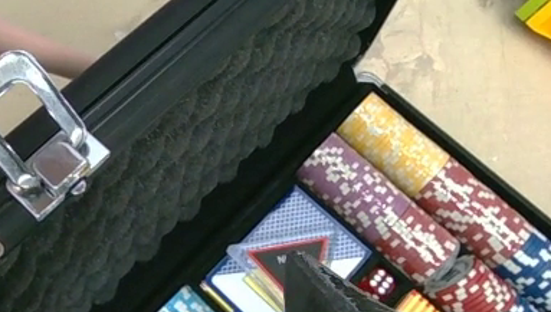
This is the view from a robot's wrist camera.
<question>Which is the far one, the surface at (446, 35) or the surface at (94, 38)?</question>
<answer>the surface at (446, 35)</answer>
<question>delta depth the surface at (451, 181) vs the surface at (233, 7)? (in mm)</question>
<answer>approx. 230 mm</answer>
<question>Depth estimate for the surface at (193, 74), please. (in mm)</question>
<answer>approx. 183 mm</answer>
<question>What is the distance between the camera and the surface at (527, 214)? (in mm)</question>
<answer>approx. 445 mm</answer>
